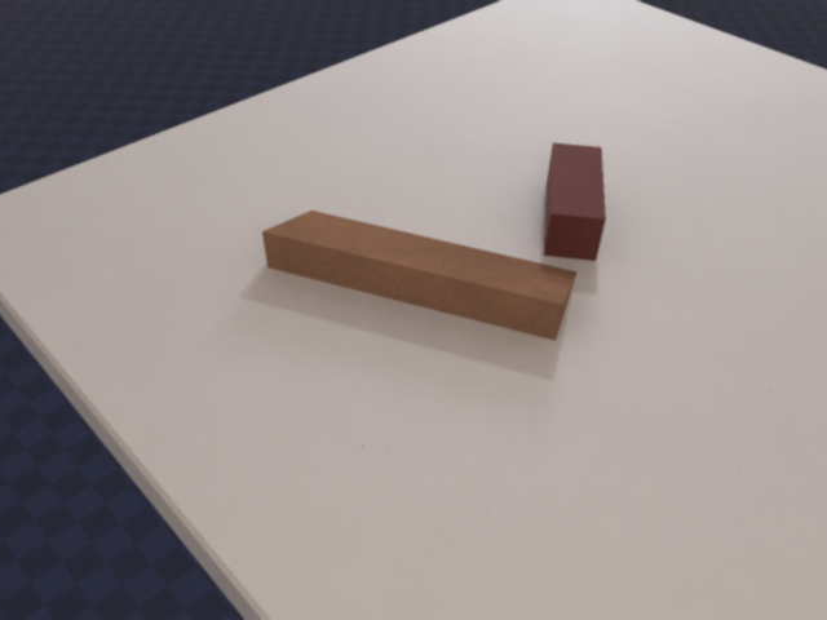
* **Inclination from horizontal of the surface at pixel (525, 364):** 0 degrees
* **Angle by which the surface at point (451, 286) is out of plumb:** 1 degree
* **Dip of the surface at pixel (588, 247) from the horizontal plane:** 90 degrees
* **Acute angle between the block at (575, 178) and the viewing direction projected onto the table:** 8 degrees
